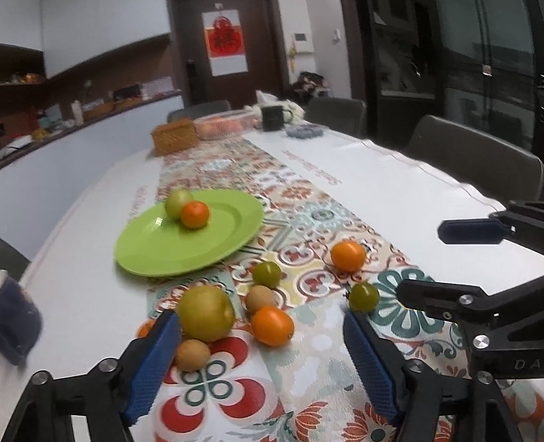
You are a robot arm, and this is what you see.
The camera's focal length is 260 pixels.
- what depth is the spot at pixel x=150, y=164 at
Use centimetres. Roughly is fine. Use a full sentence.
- The distance from the camera to the spot at pixel x=150, y=164 is 81cm.
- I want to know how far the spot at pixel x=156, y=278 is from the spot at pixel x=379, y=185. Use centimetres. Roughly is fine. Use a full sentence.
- The actual distance between the spot at pixel x=156, y=278 and the spot at pixel x=379, y=185 is close to 40cm.
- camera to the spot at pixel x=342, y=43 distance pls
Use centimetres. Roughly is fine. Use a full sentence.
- The spot at pixel x=342, y=43 is at a depth of 169cm.
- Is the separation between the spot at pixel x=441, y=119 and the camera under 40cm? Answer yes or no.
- no
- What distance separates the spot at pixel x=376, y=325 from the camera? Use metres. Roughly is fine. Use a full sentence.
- The distance from the camera to the spot at pixel x=376, y=325 is 0.20m.
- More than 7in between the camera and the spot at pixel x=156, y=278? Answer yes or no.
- yes
